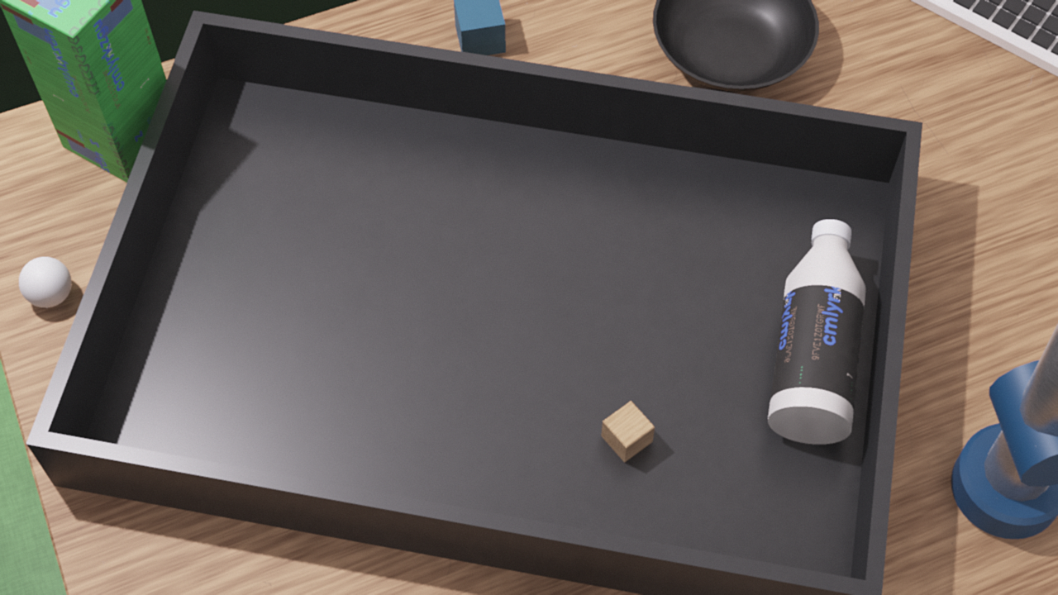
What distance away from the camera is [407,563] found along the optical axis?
45.18 inches

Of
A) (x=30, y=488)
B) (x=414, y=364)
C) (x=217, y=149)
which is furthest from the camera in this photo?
(x=30, y=488)

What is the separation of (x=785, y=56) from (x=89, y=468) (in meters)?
0.672

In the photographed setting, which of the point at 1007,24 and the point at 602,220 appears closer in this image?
the point at 602,220

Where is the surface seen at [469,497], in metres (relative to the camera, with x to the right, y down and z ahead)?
(-0.044, 0.148, 1.170)

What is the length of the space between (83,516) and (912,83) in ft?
2.531

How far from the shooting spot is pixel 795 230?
1.286m

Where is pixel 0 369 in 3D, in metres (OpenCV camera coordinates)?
(-0.686, 0.094, 2.053)

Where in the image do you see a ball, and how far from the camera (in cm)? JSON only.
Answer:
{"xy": [45, 282], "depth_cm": 122.4}

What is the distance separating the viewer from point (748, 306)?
4.104 ft

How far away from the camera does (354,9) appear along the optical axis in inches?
55.35

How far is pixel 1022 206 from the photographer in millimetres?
1301

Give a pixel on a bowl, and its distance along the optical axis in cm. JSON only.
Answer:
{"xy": [736, 40], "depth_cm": 138.3}

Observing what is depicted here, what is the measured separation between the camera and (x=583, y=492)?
1.172 meters

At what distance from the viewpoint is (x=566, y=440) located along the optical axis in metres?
1.193

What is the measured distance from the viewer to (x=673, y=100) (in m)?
1.270

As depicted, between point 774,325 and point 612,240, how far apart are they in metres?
0.147

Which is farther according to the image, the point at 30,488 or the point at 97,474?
the point at 30,488

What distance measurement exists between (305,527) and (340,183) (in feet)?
1.004
